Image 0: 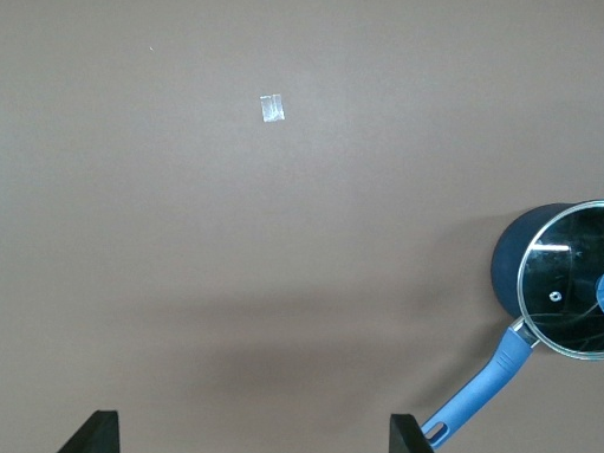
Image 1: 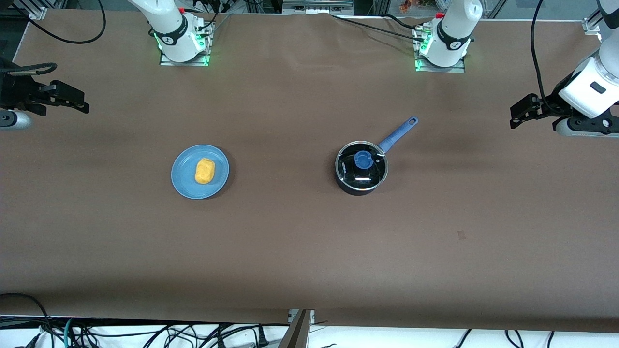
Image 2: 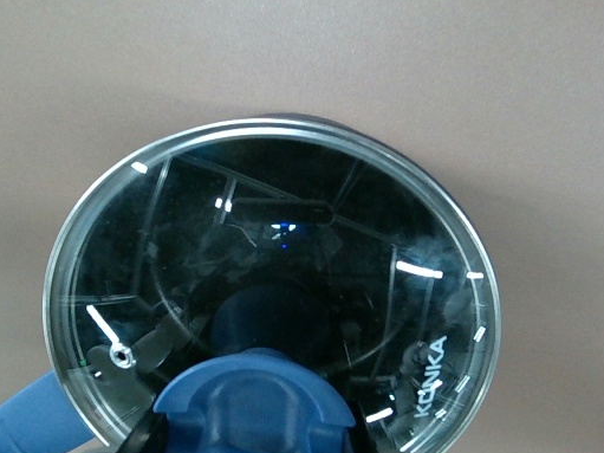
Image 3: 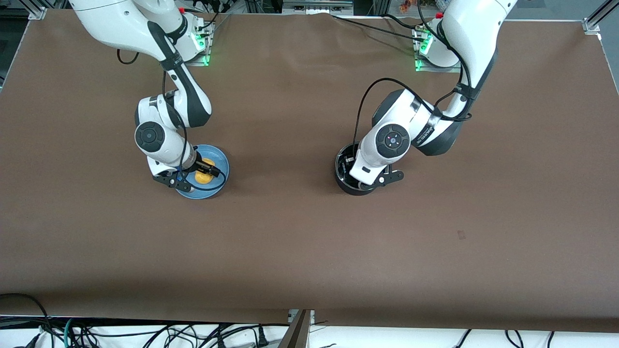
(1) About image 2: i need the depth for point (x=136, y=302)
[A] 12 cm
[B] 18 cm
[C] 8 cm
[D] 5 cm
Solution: [B] 18 cm
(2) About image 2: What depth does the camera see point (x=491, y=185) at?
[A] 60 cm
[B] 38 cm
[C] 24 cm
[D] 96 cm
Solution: [C] 24 cm
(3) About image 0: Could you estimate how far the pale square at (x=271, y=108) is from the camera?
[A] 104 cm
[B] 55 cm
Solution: [B] 55 cm
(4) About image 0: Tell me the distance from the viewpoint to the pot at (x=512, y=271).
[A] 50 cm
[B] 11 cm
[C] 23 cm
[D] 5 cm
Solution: [A] 50 cm
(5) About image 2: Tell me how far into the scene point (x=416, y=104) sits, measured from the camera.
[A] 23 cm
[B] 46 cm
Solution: [A] 23 cm
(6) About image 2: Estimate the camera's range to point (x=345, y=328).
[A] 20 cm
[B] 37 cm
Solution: [A] 20 cm
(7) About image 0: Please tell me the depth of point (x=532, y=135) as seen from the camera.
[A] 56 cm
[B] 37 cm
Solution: [A] 56 cm
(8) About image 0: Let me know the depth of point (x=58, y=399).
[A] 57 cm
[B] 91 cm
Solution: [A] 57 cm
